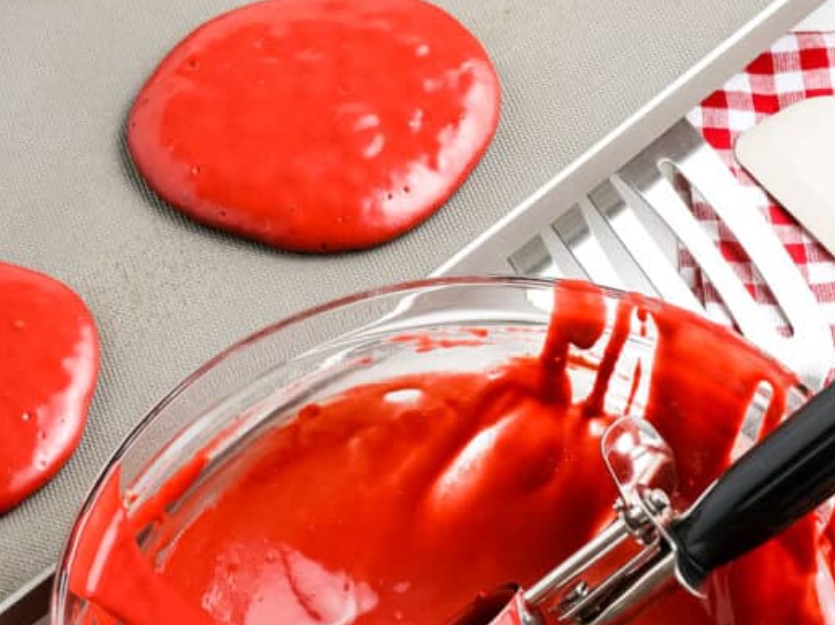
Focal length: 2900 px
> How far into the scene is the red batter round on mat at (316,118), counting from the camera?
75 cm
